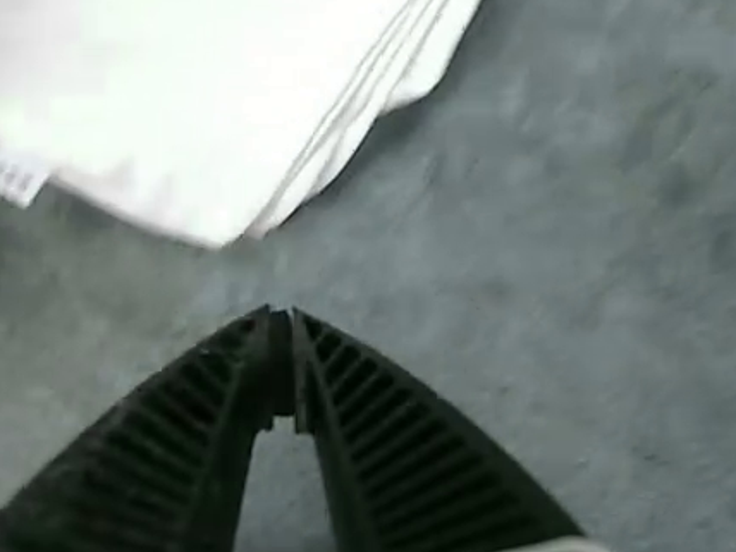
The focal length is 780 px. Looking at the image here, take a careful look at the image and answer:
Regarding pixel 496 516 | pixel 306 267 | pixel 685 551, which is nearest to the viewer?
pixel 496 516

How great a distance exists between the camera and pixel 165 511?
0.295 feet

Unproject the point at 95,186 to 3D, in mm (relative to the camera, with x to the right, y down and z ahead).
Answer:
(-79, -26, 223)

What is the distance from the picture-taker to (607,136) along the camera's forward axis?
0.222 metres

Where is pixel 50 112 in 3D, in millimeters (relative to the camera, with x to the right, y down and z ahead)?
(-89, -46, 214)

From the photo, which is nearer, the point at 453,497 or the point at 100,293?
the point at 453,497

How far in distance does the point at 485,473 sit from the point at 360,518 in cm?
1.7

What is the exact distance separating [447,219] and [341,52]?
0.193 ft

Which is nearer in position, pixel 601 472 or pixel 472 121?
pixel 472 121

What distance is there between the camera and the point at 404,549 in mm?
87

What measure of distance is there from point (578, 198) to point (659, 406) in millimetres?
81

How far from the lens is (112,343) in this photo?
25.0 cm

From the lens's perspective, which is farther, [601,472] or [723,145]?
[601,472]

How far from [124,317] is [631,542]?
19.4 centimetres

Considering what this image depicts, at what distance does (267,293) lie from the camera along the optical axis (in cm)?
24.2

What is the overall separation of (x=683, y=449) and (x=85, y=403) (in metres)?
0.200

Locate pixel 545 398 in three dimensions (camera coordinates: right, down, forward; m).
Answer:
(0.058, 0.040, 0.261)

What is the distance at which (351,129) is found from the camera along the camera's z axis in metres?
0.216

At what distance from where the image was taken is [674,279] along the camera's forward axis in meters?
0.242

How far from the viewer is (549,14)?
0.207 metres

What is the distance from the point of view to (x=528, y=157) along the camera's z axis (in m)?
0.224

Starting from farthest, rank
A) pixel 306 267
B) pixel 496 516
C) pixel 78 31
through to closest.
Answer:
pixel 306 267 → pixel 78 31 → pixel 496 516
